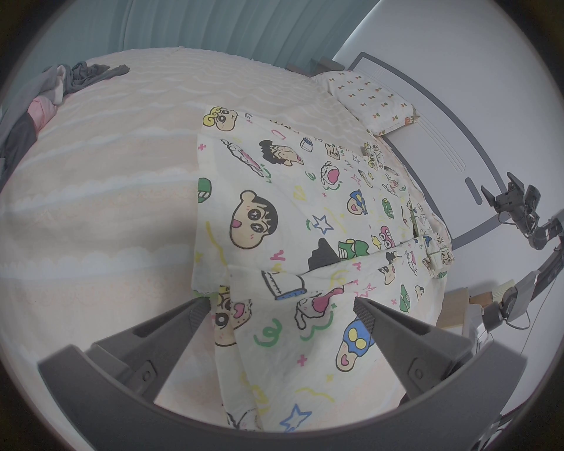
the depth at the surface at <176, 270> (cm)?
8.6 cm
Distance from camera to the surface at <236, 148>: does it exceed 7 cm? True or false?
true
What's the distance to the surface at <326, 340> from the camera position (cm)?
9.9 cm
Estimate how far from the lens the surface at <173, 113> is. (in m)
0.152 m
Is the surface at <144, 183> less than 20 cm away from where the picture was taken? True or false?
true
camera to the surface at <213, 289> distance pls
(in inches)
3.4 in
